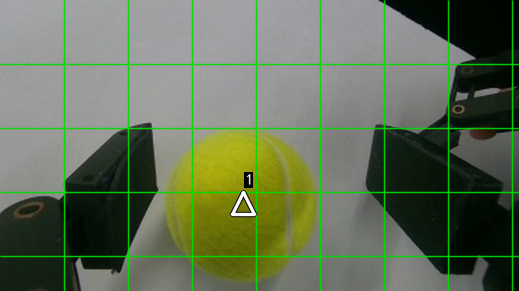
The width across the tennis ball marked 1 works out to 62mm.
